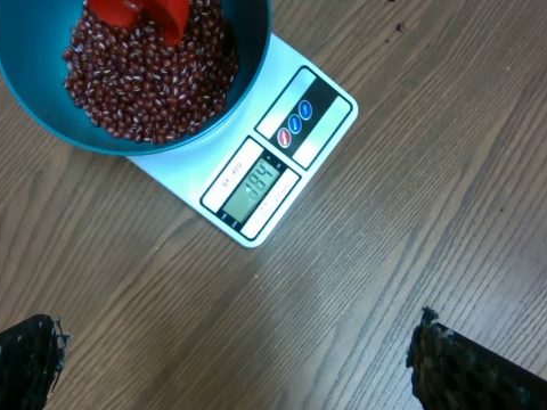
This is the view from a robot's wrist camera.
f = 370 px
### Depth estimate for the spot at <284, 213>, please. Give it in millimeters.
Roughly 319 mm from the viewpoint.

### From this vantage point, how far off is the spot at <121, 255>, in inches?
Roughly 12.0 in from the viewpoint.

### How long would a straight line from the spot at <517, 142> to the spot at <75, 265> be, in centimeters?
Roughly 39.8 cm.

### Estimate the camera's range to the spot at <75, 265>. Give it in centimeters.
Roughly 30.0 cm from the viewpoint.

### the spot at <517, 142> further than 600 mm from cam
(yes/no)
No

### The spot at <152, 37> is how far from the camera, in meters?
The spot at <152, 37> sits about 0.259 m away.

